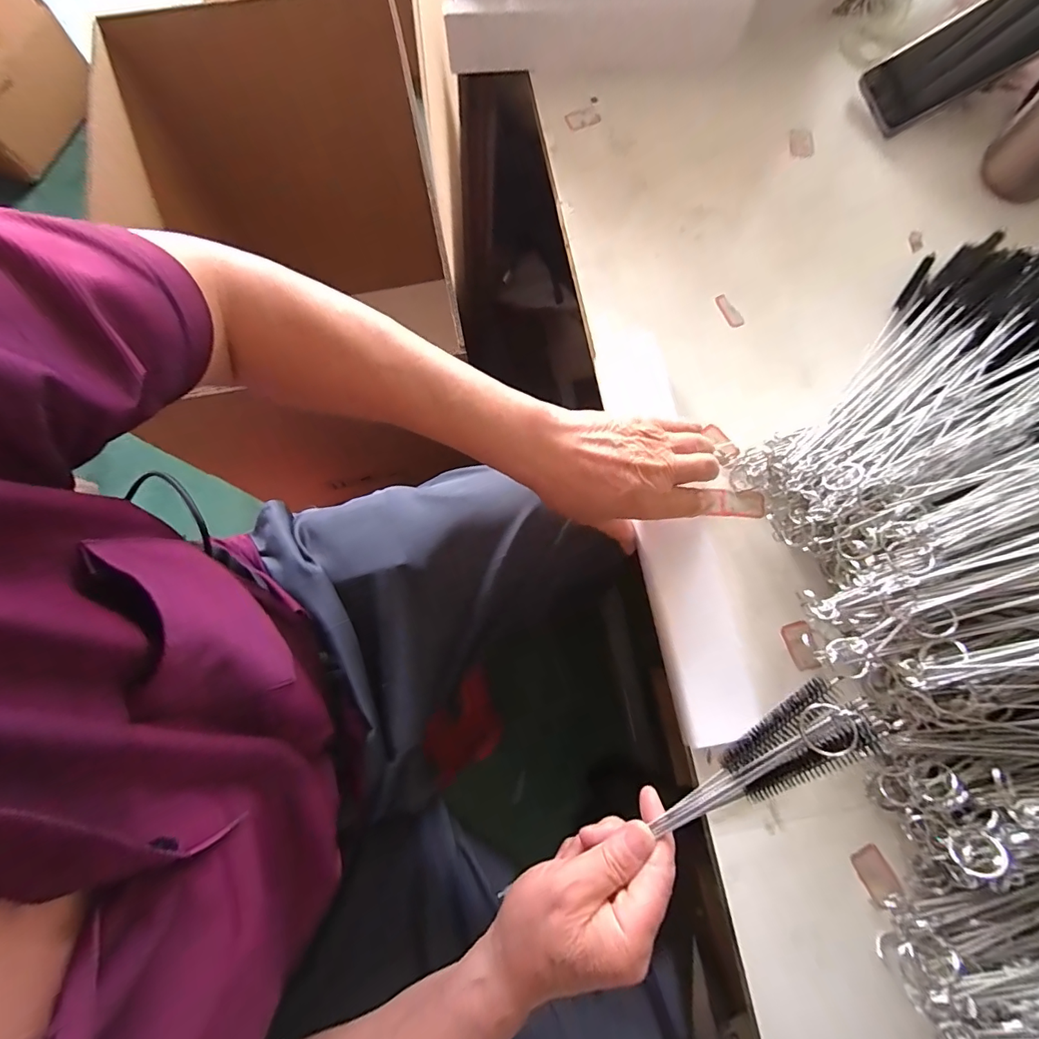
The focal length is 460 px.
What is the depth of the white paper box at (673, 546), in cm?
38.4
